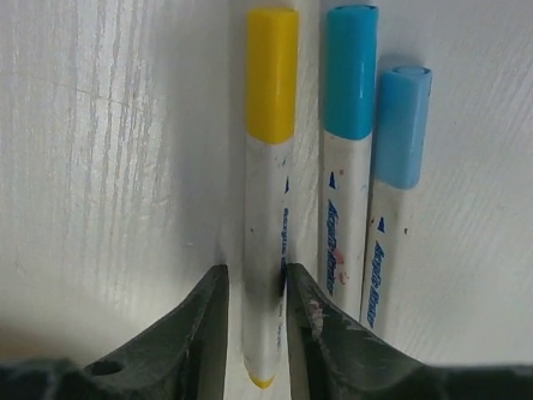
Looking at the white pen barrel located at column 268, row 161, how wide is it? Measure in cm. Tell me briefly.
Approximately 1.3 cm.
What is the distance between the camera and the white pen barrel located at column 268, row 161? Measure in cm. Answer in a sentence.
It's 12.1 cm away.
